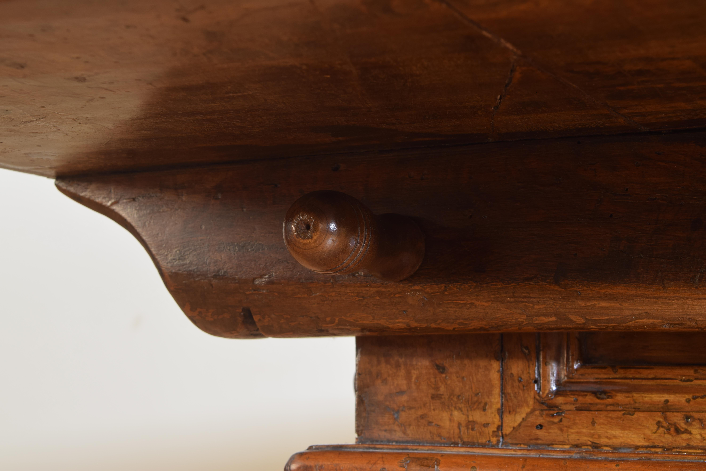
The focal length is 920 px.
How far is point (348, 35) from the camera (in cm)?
31.4
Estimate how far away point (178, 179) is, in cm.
50.1
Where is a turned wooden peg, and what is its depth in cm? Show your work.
Position in the image: (351, 237)
Endpoints: (284, 222), (423, 254)
Apparent size = √((423 − 284)² + (254 − 222)²) = 143 px
True size ≈ 6.0 cm
Depth = focal length × true size / apparent size = 920 × 6.0 / 143 = 38.6 cm
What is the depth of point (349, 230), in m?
0.386
